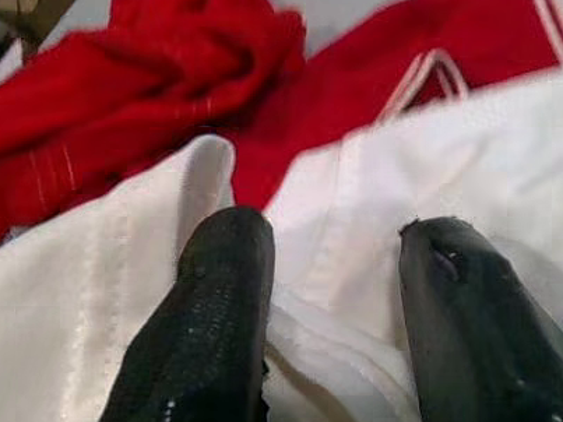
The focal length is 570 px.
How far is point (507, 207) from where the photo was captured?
0.374 feet

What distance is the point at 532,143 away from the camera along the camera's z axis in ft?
0.396

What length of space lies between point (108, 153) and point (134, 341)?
7.42 inches

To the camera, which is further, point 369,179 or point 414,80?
point 414,80

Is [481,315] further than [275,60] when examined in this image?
No

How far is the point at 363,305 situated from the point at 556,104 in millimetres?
64

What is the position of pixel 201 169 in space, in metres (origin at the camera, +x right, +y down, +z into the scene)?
(-0.017, -0.009, 0.121)

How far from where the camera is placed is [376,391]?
0.083m

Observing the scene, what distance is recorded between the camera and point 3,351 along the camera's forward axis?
0.319ft

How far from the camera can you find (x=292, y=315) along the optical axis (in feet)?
0.311

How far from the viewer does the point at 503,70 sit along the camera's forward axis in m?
0.227

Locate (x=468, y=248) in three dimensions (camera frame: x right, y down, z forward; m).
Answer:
(0.026, 0.005, 0.081)

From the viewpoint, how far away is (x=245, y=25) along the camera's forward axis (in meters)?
0.265

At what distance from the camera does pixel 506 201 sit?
115 millimetres

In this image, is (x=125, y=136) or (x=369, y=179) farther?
(x=125, y=136)

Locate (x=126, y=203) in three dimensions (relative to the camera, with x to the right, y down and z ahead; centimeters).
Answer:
(-3.0, -0.1, 11.3)

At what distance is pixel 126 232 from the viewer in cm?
10.9

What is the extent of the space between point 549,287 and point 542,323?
0.115 feet

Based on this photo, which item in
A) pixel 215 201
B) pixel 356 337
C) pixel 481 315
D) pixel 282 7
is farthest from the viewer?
pixel 282 7

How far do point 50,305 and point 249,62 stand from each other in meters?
0.187

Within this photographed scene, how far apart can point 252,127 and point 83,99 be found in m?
0.077

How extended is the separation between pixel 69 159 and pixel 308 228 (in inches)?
5.90

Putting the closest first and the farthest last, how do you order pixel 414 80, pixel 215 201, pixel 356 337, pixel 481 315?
pixel 481 315 → pixel 356 337 → pixel 215 201 → pixel 414 80
